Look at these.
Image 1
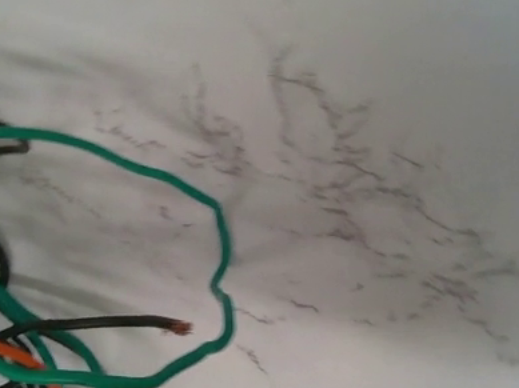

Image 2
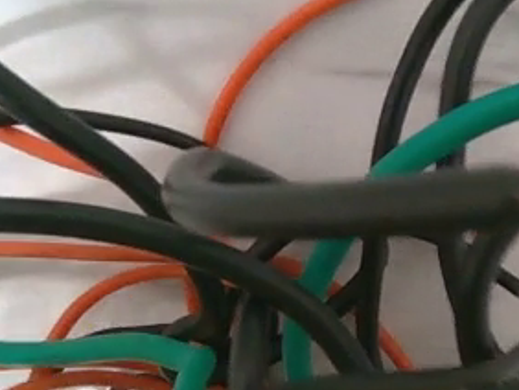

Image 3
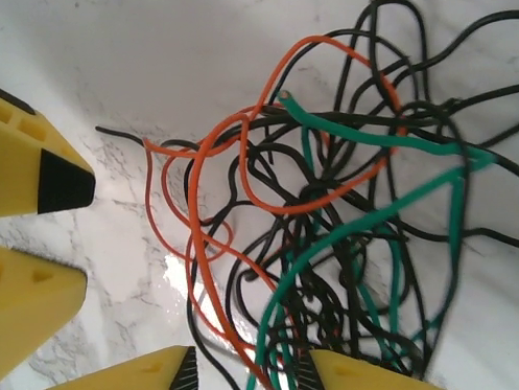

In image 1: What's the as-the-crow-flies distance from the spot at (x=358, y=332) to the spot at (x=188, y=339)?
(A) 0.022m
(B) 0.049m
B

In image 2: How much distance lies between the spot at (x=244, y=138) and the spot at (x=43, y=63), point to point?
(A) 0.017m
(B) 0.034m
B

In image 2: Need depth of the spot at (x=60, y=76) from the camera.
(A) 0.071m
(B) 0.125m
B

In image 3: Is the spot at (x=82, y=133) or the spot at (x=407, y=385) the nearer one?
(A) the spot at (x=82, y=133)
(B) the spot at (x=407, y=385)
B

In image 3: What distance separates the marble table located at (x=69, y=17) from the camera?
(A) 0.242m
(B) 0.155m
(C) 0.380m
A

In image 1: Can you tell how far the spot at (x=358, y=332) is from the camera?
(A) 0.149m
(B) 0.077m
A

